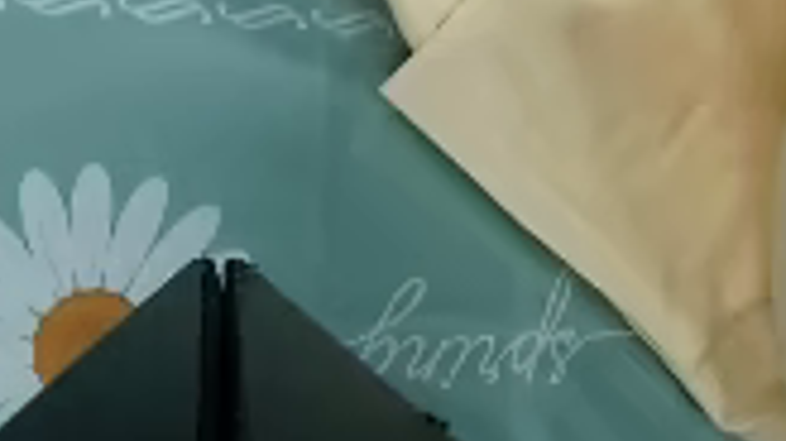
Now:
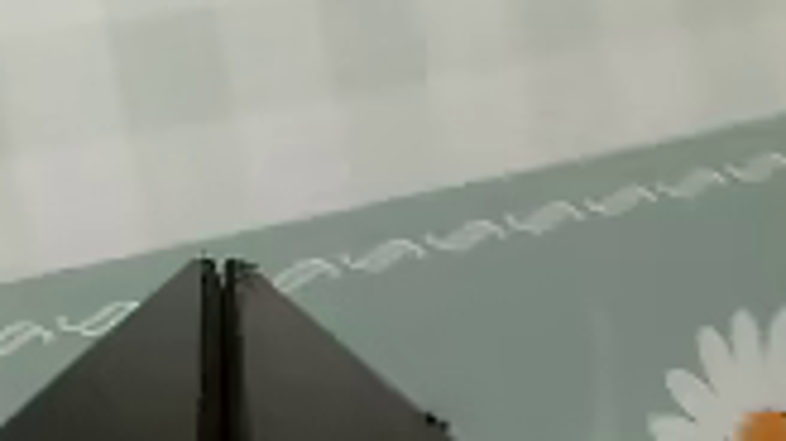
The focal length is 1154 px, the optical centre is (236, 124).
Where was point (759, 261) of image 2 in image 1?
out of view
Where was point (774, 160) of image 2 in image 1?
out of view
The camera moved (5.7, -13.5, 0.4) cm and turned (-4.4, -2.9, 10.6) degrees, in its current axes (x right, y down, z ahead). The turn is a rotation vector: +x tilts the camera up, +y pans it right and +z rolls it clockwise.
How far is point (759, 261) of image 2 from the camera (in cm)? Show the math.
Match in image 1: out of view, so can't triangulate
Estimated depth ≈ 45.7 cm
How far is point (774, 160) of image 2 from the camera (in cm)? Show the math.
Match in image 1: out of view, so can't triangulate
Estimated depth ≈ 46.1 cm
